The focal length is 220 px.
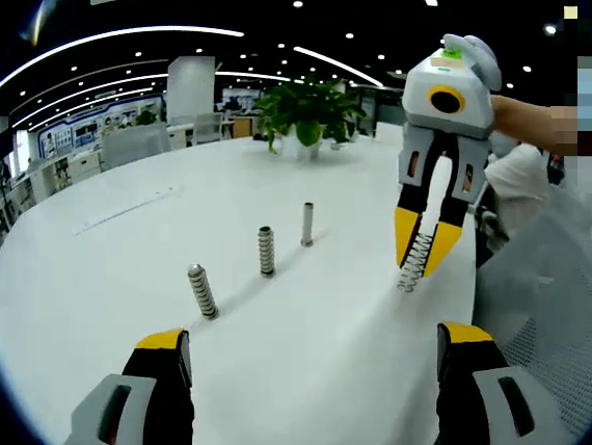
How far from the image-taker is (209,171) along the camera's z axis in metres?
0.603

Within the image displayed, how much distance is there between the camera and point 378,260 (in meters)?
0.275

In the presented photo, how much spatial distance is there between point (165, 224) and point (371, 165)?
26.45 inches

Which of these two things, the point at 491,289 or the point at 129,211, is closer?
the point at 491,289

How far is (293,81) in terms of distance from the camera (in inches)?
24.66

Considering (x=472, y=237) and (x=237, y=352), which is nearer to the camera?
(x=237, y=352)

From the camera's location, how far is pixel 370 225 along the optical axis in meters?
0.359

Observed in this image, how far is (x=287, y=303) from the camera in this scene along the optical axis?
0.689ft

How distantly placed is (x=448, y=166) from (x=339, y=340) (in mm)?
1252

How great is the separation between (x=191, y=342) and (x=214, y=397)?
0.186 ft

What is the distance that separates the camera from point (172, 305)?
193 millimetres

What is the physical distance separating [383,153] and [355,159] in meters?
0.338

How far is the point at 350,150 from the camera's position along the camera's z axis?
1.001m

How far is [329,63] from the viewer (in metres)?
4.909

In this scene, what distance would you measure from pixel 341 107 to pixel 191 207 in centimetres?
50.6

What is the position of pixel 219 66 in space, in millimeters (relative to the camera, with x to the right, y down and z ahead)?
(-2182, -4316, 4728)

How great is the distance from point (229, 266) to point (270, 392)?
15.7 centimetres

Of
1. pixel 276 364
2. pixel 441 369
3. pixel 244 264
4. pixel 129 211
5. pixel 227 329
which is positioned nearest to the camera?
pixel 441 369

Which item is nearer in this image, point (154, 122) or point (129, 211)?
point (129, 211)

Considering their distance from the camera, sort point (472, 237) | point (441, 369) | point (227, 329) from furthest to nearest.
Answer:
point (472, 237) → point (227, 329) → point (441, 369)

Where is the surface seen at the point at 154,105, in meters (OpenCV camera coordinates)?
(-3.775, -3.073, 4.328)

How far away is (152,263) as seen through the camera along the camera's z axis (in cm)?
24.5

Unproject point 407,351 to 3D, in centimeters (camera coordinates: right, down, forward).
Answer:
(9.9, 11.6, 15.5)
